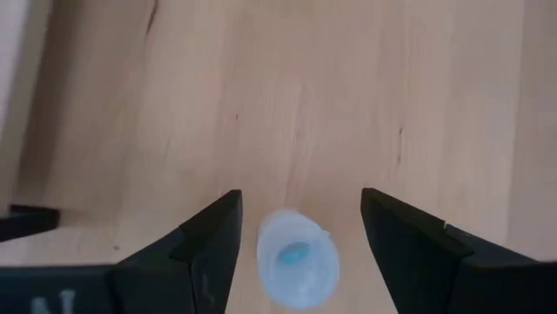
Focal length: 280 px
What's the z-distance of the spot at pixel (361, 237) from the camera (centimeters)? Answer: Somewhere near 16.7 centimeters.
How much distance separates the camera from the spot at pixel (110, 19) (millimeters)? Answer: 171 millimeters, roughly.
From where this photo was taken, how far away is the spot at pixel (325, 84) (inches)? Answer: I'd estimate 6.9 inches.
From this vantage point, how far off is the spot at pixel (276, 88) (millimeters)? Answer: Around 172 millimeters.
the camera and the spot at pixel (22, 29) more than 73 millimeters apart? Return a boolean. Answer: true
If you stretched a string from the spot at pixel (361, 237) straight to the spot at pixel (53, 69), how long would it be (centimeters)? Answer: About 21.1 centimeters.
